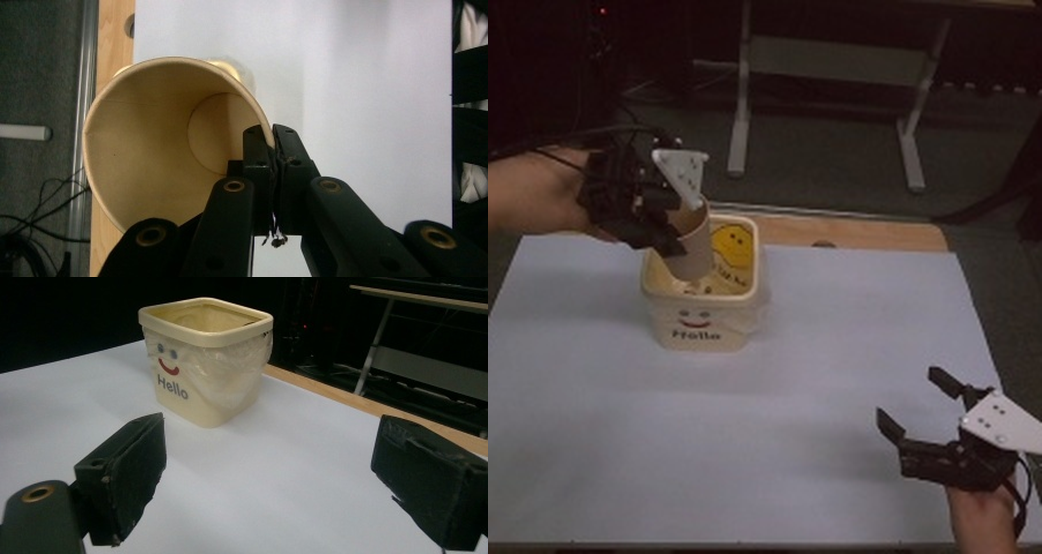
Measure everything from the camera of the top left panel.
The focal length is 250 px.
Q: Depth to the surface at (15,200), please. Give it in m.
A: 1.501 m
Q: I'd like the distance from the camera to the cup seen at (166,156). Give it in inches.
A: 6.4 in
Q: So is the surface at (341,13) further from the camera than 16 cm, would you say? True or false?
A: True
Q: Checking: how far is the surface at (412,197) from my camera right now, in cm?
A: 34.6 cm
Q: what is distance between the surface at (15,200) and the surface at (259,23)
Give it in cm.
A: 186.8 cm
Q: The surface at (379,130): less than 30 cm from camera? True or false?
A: False
